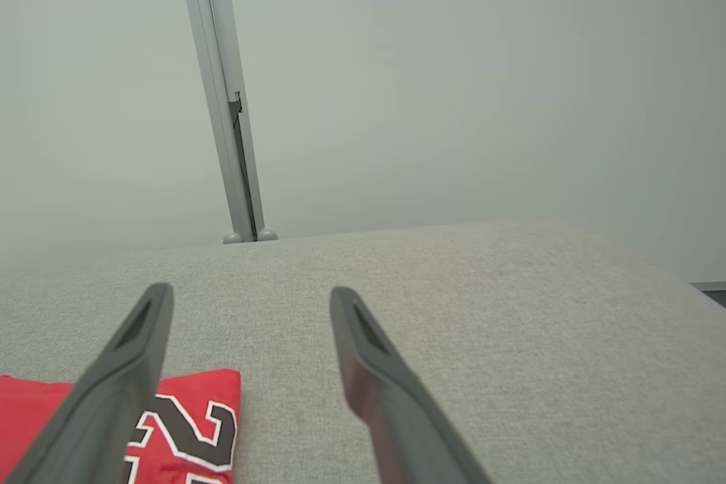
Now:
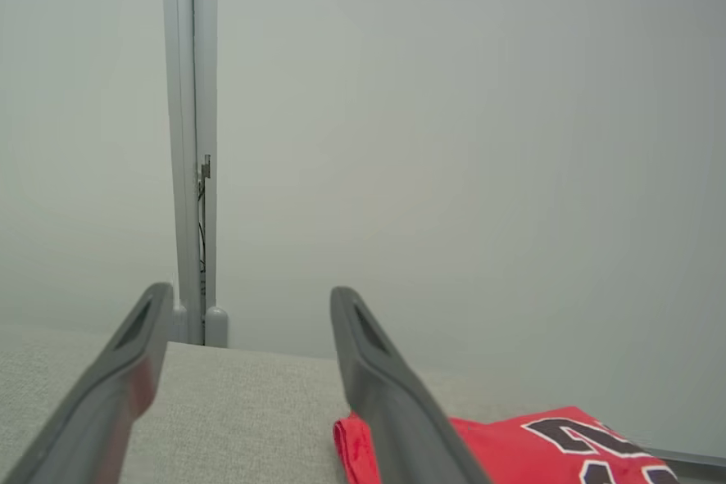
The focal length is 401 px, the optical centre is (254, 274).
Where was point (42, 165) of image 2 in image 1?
[98, 131]
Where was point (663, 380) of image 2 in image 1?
[680, 215]
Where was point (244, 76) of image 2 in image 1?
[257, 12]
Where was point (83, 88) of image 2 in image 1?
[122, 54]
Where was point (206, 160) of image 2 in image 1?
[236, 97]
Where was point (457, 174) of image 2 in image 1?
[459, 59]
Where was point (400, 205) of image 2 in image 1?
[412, 99]
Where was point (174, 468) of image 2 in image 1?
[279, 292]
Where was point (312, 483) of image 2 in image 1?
[380, 283]
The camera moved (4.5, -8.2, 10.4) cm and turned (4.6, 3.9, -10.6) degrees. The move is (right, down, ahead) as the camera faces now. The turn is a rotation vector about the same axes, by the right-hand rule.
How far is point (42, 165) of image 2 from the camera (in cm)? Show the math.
In image 1: (98, 131)
Lens distortion: small
Without the rotation = (98, 131) rotated by (-4.6, -3.9, 10.6) degrees = (97, 135)
Shift in x = 97 - 42 = 55 px
Pixels from centre = 97 - 254 = -157 px
Depth = (focal length · move right - pixels from centre · move ahead) / shift = (401 · 4.5 - (-157) · 10.4) / 55 = (1804.5 - (-1632.8)) / 55 = 3437.3 / 55 = 62.5 cm
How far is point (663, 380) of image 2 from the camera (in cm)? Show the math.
In image 1: (680, 215)
Lens distortion: too large to triangulate
Depth by eye ≈ 61.0 cm
